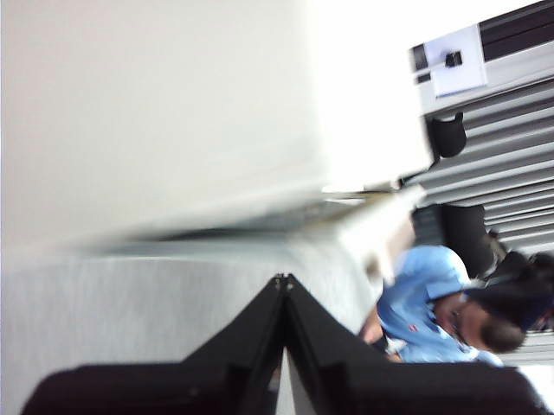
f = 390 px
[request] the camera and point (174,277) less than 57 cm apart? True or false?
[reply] true
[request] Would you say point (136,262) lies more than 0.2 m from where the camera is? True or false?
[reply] true
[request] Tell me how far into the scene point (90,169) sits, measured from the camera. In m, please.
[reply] 0.216
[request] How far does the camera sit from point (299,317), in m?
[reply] 0.098
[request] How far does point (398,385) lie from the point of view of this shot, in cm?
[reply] 5.3
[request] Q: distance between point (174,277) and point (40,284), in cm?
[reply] 11.2
